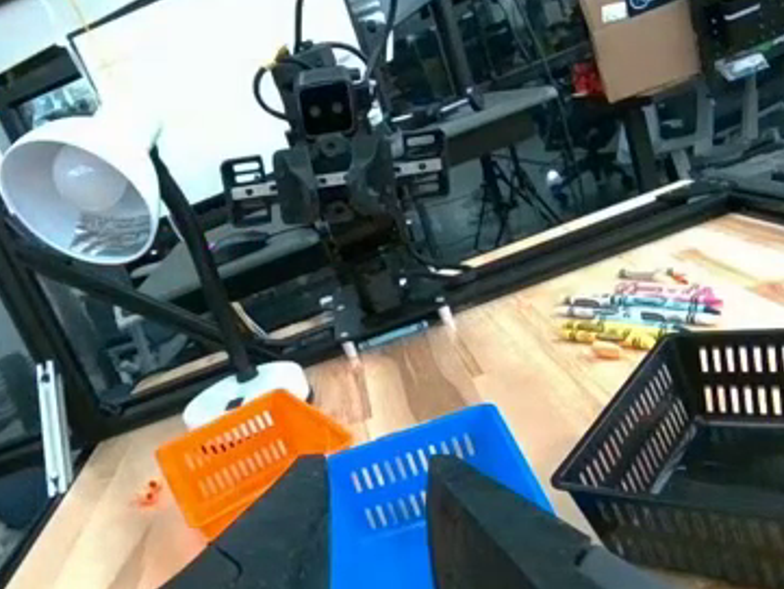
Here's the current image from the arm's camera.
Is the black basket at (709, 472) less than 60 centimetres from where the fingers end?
yes
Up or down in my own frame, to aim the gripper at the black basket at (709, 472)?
down
